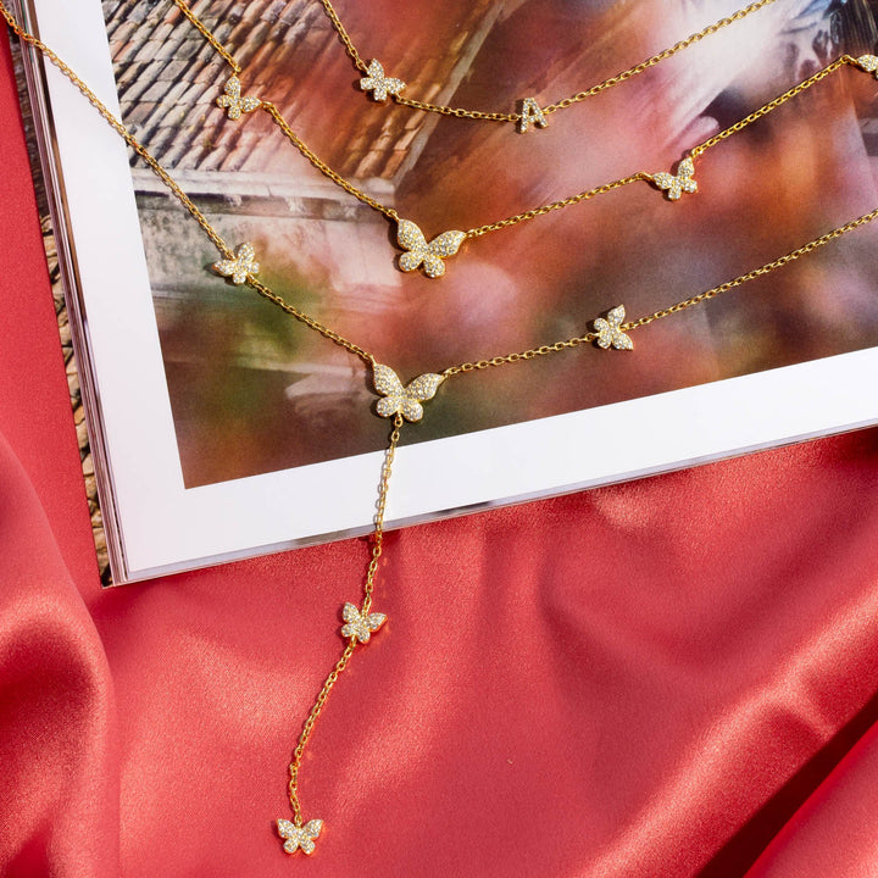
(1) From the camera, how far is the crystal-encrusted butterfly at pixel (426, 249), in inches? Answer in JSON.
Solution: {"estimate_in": 10.1}
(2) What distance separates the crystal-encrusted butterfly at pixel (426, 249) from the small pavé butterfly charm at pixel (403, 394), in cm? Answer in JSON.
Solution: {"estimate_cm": 2.8}
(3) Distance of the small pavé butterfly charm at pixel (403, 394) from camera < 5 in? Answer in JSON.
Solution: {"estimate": false}
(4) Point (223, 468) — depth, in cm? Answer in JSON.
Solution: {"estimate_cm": 25.1}
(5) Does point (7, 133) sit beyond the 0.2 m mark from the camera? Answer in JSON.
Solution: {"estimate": true}
